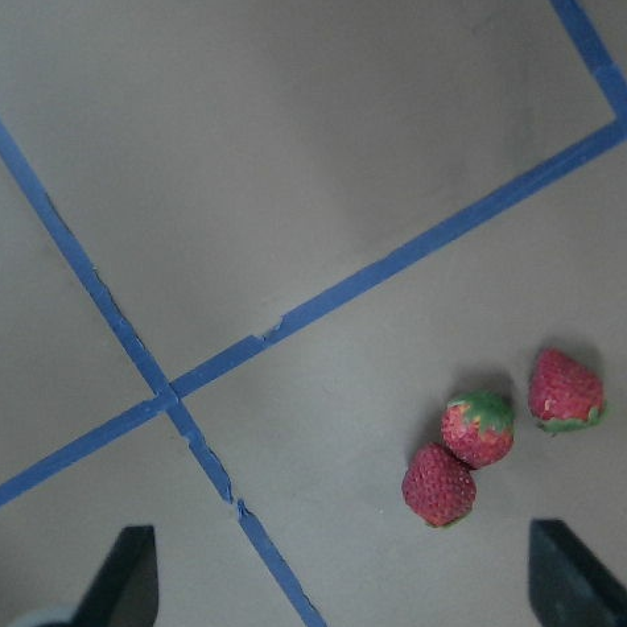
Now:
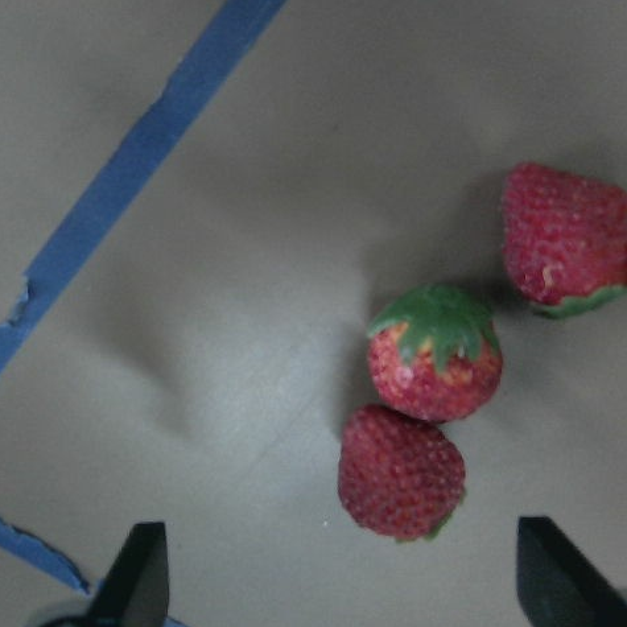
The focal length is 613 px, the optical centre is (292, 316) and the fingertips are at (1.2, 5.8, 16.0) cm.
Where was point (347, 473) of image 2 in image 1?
[413, 473]
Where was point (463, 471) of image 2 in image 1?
[474, 495]
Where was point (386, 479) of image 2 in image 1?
[434, 481]
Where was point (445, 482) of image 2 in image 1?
[464, 494]
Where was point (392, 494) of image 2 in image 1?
[435, 490]
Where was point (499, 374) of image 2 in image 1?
[510, 446]
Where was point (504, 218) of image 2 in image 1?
[534, 371]
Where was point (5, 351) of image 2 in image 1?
[254, 351]
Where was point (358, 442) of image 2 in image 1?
[425, 458]
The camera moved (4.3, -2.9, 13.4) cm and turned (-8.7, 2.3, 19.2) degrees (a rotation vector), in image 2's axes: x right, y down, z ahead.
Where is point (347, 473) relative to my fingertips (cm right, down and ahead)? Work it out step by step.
Match in image 1: (413, 473)
Lens distortion: small
With the camera's turn undone = (413, 473) rotated by (8.7, -2.3, -19.2) degrees = (414, 335)
Disparity in y = 335 - 473 = -138 px
Pixels from centre = 335 - 316 = 19 px
Depth = (focal length * move down - pixels from centre * move ahead) / disparity = (613 * (-2.9) - 19 * 13.4) / (-138) = (-1777.7 - 254.6) / (-138) = -2032.3 / (-138) = 14.7 cm
Right of the camera = (x - centre x) * depth / focal length = (347 - 292) * 14.7 / 613 = 1.3 cm
Down from the camera = (y - centre y) * depth / focal length = (473 - 316) * 14.7 / 613 = 3.8 cm
From the fingertips = (right, down, depth) - fingertips = (1.3, 3.8, 14.7) - (1.2, 5.8, 16.0) = (0.1, -2.0, -1.3) cm
Would the fingertips close on that exact spot? no
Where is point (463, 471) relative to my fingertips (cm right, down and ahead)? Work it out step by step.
Match in image 1: (474, 495)
Lens distortion: small
With the camera's turn undone = (474, 495) rotated by (8.7, -2.3, -19.2) degrees = (476, 335)
Disparity in y = 335 - 471 = -136 px
Pixels from centre = 335 - 316 = 19 px
Depth = (focal length * move down - pixels from centre * move ahead) / disparity = (613 * (-2.9) - 19 * 13.4) / (-136) = (-1777.7 - 254.6) / (-136) = -2032.3 / (-136) = 14.9 cm
Right of the camera = (x - centre x) * depth / focal length = (463 - 292) * 14.9 / 613 = 4.2 cm
Down from the camera = (y - centre y) * depth / focal length = (471 - 316) * 14.9 / 613 = 3.8 cm
From the fingertips = (right, down, depth) - fingertips = (4.2, 3.8, 14.9) - (1.2, 5.8, 16.0) = (3.0, -2.0, -1.1) cm
Would the fingertips close on that exact spot? no
